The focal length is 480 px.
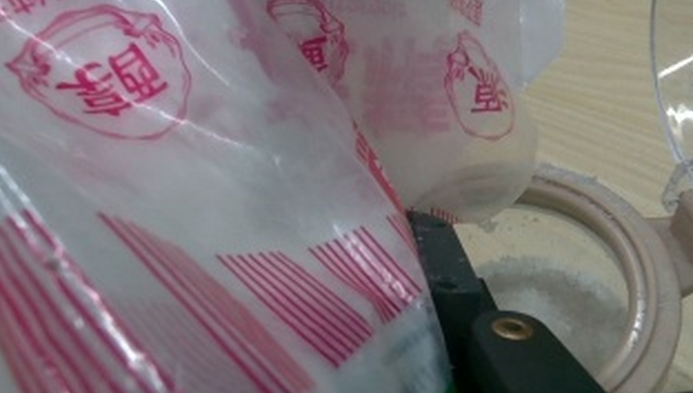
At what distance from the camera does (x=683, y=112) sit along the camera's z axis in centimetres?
10.3

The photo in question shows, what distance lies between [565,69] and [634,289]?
0.227m

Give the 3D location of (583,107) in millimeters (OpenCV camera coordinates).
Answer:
(133, -50, 269)

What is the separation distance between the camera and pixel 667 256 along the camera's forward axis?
10.4cm

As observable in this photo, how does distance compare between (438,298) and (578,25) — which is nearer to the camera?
(438,298)

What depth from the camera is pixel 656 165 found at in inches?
8.99

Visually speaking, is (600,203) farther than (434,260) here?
Yes

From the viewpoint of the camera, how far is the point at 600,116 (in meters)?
0.261

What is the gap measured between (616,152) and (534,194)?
0.516 feet

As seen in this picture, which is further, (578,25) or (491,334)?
(578,25)

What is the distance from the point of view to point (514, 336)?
0.218 feet

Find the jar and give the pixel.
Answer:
(603, 289)

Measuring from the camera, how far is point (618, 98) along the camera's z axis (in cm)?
26.5

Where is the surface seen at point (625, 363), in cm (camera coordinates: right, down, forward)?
(5.6, 3.3, 9.2)

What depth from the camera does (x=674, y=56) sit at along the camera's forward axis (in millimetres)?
103

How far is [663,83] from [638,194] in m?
0.137

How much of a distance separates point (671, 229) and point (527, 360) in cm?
7.2

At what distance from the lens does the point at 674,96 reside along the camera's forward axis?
104mm
